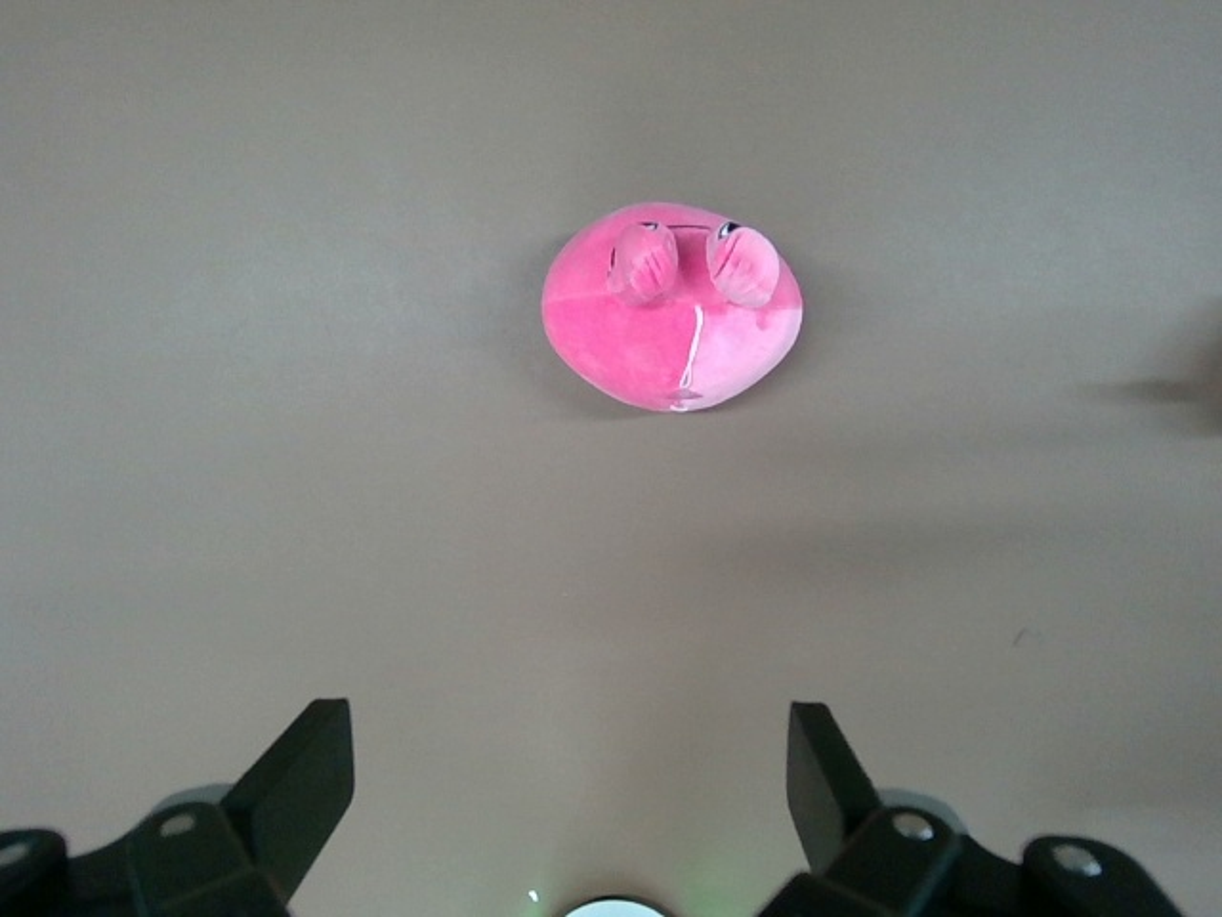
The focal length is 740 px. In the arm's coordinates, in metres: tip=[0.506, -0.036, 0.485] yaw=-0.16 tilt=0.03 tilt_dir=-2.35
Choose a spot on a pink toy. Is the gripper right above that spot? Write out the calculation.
Pink toy: at (669, 316)
Spot straight below the gripper: (615, 476)
Error right in the picture ≈ 0.040 m
Error up in the picture ≈ 0.123 m
Picture right, in the arm's axes = (cos(yaw), sin(yaw)) = (cos(-0.16), sin(-0.16)) = (0.987, -0.159)
Picture up, in the arm's axes = (-sin(yaw), cos(yaw)) = (0.159, 0.987)
Move = error right × picture right + error up × picture up = 0.040 × (0.987, -0.159) + 0.123 × (0.159, 0.987) = (0.059, 0.115) m
Goal = tip + move = (0.506, -0.036) + (0.059, 0.115) = (0.565, 0.079) m
Length of the move = √(0.059² + 0.115²) = 0.129 m
Lined up (within 0.02 m)? 0.129 ≥ 0.02, so no
